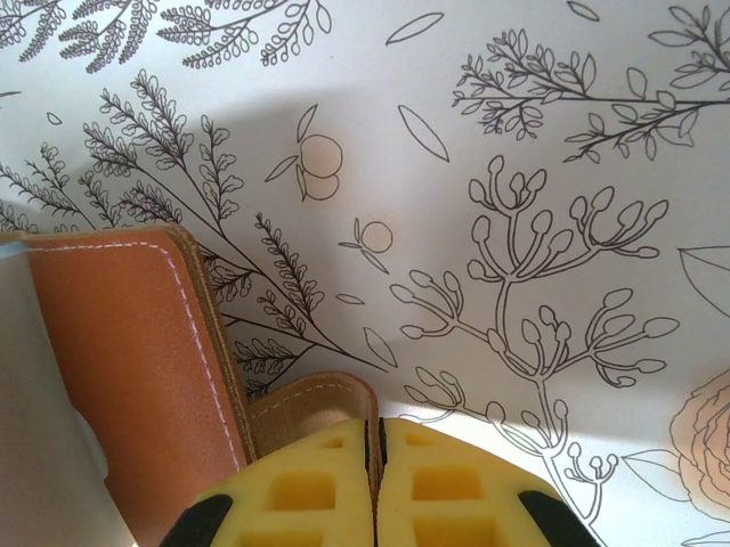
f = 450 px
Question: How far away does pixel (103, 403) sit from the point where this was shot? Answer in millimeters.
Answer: 91 millimeters

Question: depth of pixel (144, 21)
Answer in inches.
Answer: 3.7 inches

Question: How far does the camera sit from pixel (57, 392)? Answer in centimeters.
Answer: 9.2 centimeters

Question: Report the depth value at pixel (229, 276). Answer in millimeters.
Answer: 107 millimeters

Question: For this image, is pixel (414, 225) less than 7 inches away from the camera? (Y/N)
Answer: Y

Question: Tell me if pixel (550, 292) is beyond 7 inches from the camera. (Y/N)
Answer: N

